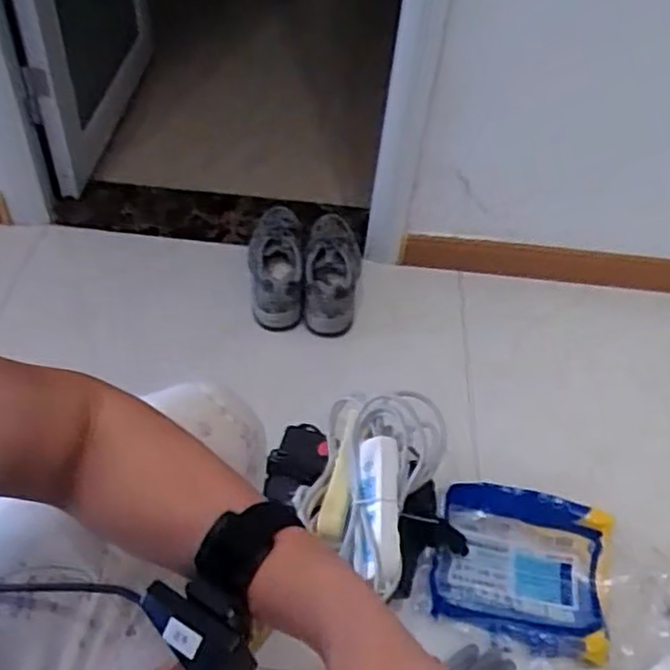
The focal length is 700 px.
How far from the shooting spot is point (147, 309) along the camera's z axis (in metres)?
1.298

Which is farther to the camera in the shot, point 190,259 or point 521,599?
point 190,259

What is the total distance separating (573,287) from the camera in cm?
139.5

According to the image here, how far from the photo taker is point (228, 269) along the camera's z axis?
1292 millimetres

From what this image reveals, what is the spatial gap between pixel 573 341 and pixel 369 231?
44.3 centimetres

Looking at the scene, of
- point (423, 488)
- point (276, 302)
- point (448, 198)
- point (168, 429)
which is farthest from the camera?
point (448, 198)

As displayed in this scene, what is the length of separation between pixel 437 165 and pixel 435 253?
0.171 m

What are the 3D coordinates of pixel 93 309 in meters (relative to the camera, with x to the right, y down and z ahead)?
(-0.451, -0.048, 1.311)

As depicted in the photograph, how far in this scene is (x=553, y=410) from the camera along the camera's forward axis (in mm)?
1224

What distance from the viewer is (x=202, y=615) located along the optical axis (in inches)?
14.94

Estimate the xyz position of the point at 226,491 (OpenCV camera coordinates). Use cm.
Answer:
(-6.1, 8.7, 39.4)

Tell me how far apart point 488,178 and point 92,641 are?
108.6 centimetres

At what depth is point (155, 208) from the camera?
1.486m

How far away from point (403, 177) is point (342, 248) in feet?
0.643

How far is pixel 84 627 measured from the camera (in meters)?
0.465

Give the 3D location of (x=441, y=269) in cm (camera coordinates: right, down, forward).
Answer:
(21.4, -13.2, 140.8)

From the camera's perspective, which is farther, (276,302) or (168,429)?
(276,302)

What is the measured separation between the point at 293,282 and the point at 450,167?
37.9 cm

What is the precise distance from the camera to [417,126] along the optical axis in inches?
51.71

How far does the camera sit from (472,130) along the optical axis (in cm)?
128.9

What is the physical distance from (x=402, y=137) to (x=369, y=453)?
2.334 ft

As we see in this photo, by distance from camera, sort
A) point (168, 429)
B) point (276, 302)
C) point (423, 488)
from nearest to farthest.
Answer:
point (168, 429) < point (423, 488) < point (276, 302)

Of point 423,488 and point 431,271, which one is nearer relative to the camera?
point 423,488
